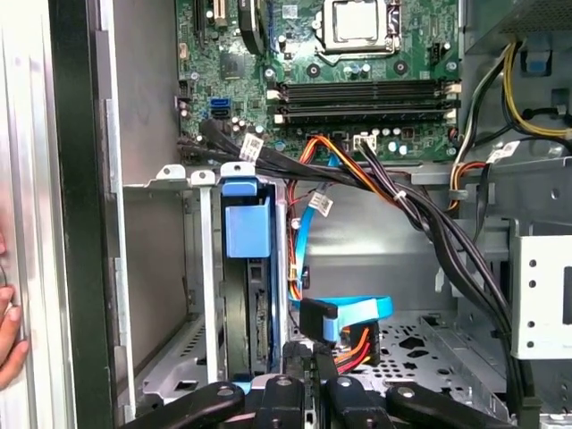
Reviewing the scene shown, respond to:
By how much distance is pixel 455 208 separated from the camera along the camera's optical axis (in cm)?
28.7

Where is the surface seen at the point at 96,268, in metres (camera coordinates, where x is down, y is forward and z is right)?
(0.024, 0.168, -0.090)

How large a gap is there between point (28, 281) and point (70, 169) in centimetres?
26.4

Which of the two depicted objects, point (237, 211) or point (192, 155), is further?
point (192, 155)

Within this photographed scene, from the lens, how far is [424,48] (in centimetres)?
30.4

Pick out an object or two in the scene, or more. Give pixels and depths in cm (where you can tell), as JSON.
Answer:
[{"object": "blue data cable", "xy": [358, 310]}, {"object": "disk", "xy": [239, 308], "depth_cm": 18.8}]

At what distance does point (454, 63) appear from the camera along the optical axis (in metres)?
0.302

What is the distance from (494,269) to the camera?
12.58 inches

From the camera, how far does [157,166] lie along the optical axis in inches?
10.43

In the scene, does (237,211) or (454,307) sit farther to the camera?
(454,307)

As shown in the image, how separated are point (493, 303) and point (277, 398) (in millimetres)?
164

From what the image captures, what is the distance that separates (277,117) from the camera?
293 millimetres

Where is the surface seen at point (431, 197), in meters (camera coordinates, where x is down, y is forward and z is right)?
(-0.019, 0.326, 0.134)

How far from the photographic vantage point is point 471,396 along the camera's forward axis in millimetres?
214

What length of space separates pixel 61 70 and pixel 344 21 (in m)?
0.232

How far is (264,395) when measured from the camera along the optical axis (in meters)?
0.101

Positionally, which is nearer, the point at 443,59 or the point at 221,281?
the point at 221,281

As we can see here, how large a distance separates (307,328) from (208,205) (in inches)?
3.26
